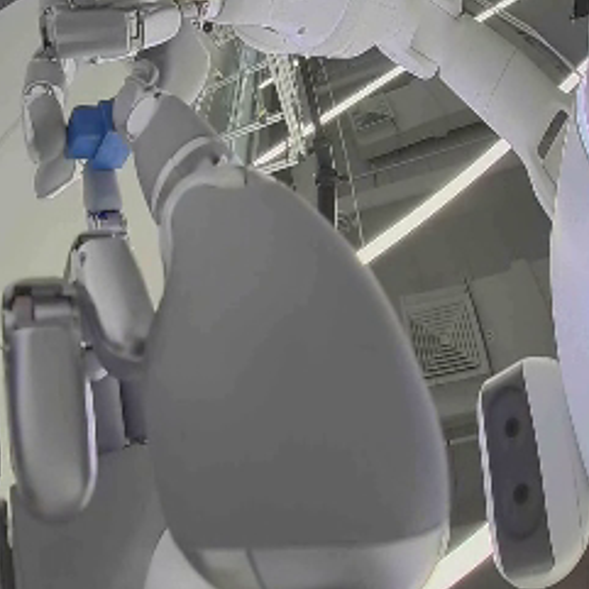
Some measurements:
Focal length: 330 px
What's the range from the camera to the spot at (x=382, y=138) (m)?
3.0
What is the distance between the camera and the spot at (x=458, y=353) (m)?
2.3
What's the depth to the spot at (x=409, y=155) (m)?
3.0
Depth reading at the spot at (x=448, y=255) (m)?
2.6
What distance is the spot at (x=8, y=145) from the camera at (m)?
0.7
How far apart, point to point, are the spot at (x=458, y=387) and the spot at (x=382, y=138) (m)?
1.9
